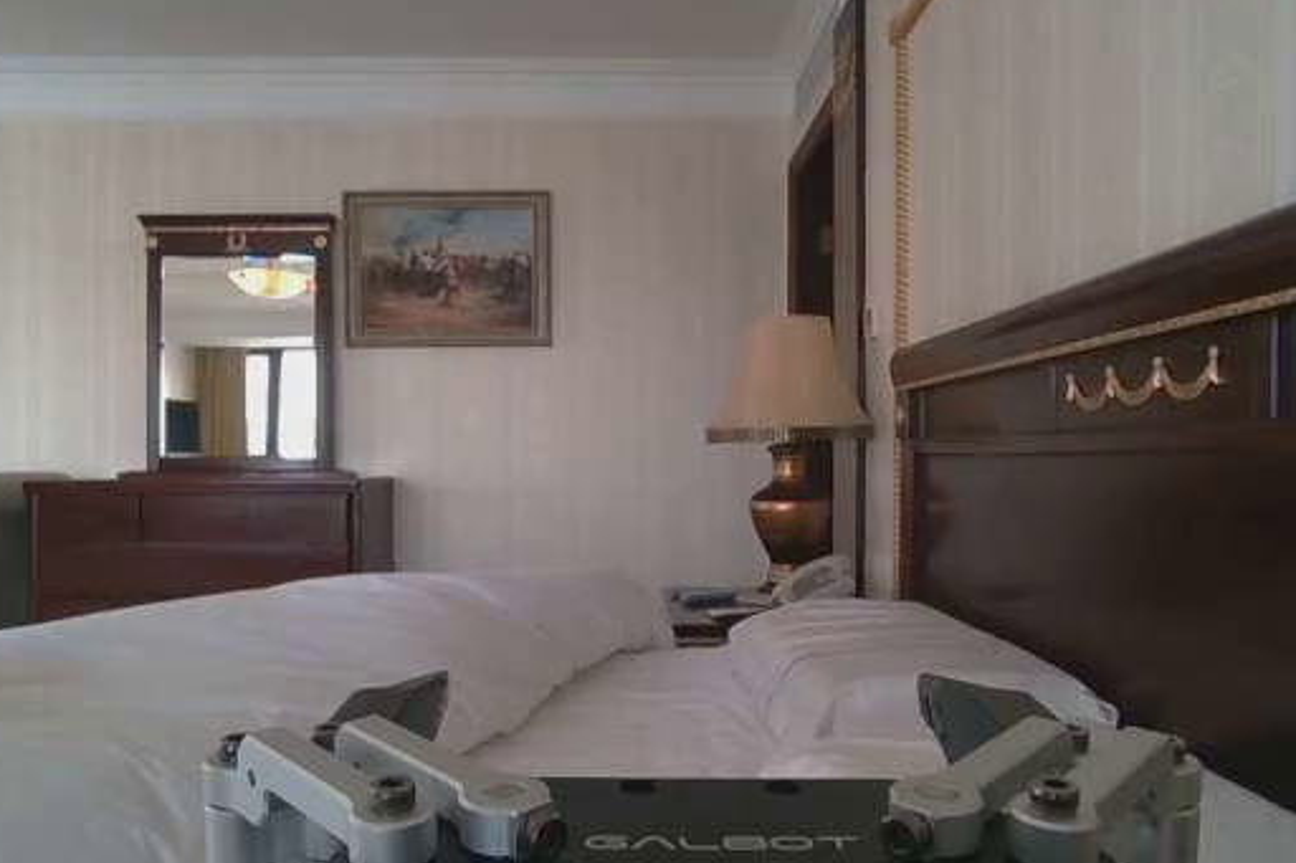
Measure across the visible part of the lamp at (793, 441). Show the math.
Actual span ≈ 55.6 cm
Edge pixels: (746, 330), (829, 526)
Apparent span = √((829 − 746)² + (526 − 330)²) = 213 px
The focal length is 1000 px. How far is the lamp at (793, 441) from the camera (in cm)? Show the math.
Distance = focal length × actual span / apparent span = 1000 × 55.6 / 213 = 261.0 cm
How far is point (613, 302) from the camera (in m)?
3.875
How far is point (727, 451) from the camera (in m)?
3.881
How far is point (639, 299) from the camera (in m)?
3.877
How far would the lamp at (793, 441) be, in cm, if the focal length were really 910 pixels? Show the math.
Distance = focal length × actual span / apparent span = 910 × 55.6 / 213 = 237.5 cm
